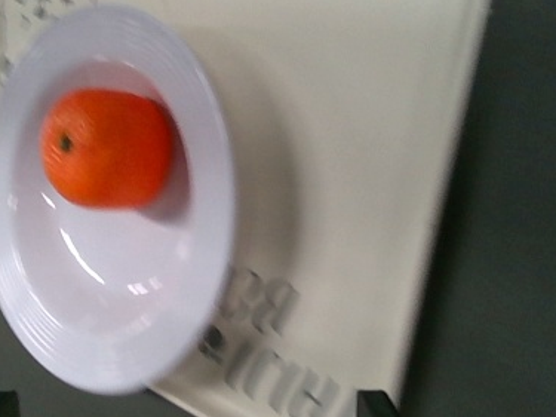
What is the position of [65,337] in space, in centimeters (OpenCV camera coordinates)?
(-13.3, 8.1, 34.6)

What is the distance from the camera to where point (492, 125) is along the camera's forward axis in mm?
245

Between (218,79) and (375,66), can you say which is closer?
(375,66)

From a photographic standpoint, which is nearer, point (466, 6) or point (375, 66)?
point (466, 6)

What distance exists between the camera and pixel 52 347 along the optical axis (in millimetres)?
345

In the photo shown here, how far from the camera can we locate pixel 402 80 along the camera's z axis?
0.261 metres

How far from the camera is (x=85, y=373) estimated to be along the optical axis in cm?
32.4

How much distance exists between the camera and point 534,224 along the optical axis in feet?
0.779

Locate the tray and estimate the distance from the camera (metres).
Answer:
(361, 144), 0.272 metres

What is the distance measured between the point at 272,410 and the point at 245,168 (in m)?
0.126

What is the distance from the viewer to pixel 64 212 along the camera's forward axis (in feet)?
1.256

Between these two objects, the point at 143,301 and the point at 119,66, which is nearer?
the point at 119,66

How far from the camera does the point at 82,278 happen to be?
14.71 inches

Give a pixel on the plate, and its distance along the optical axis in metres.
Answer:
(120, 322), 0.340 metres

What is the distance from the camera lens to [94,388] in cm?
31.5

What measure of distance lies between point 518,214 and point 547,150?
27 millimetres

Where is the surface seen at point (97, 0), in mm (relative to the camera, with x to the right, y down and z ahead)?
(-118, -136, 362)

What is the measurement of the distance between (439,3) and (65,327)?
27.8 cm

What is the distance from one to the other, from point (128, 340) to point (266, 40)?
0.604 feet
